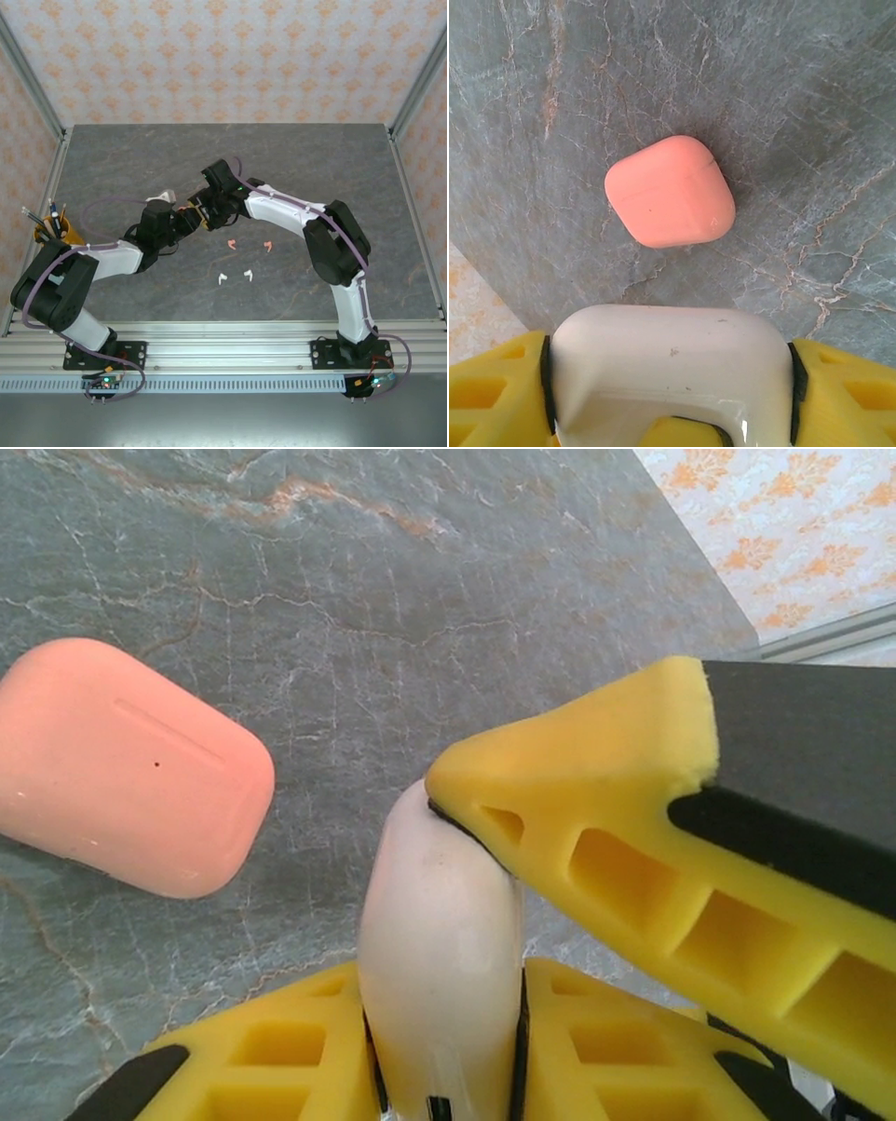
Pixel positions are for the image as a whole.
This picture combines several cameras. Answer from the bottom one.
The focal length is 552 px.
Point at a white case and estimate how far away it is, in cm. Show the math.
Pixel: (441, 911)
Edge pixels: (358, 950), (523, 950)
Apparent size = 523 - 358 = 165 px
True size ≈ 2.1 cm
Depth = focal length * true size / apparent size = 552 * 2.1 / 165 = 7.0 cm
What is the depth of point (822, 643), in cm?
68.7
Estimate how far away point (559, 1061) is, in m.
0.061
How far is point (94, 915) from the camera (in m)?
0.122
